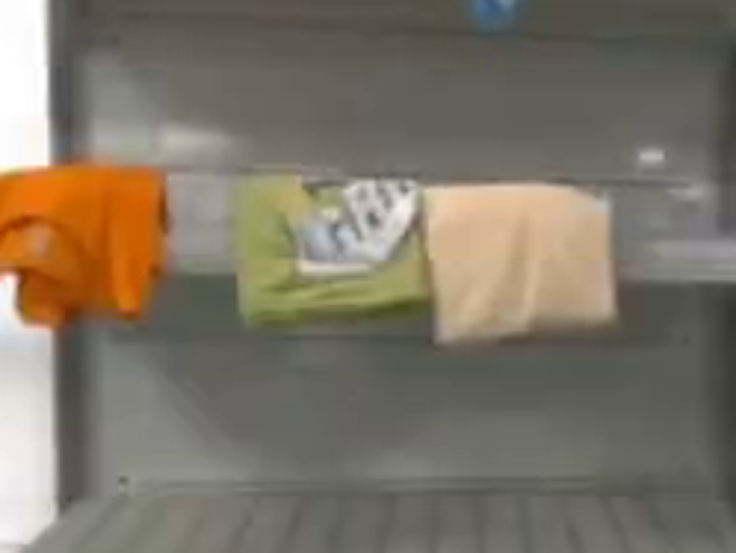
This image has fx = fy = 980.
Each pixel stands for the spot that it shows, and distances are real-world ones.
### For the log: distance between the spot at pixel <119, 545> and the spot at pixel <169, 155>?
542 mm

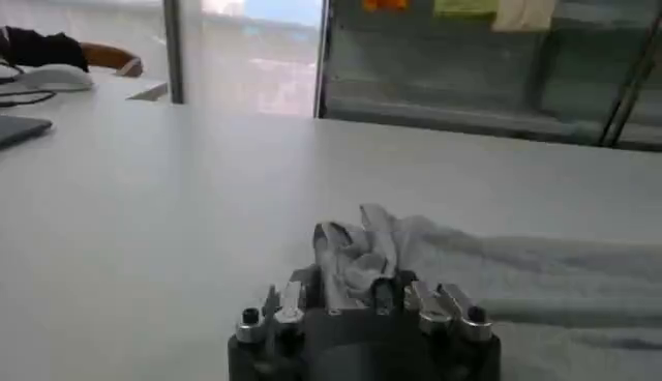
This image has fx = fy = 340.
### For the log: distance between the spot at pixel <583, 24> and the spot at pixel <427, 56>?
532 mm

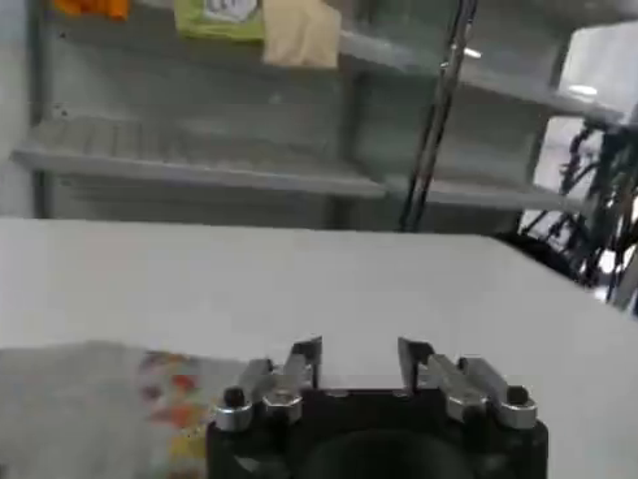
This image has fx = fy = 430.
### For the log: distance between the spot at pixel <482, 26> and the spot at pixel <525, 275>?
1360 mm

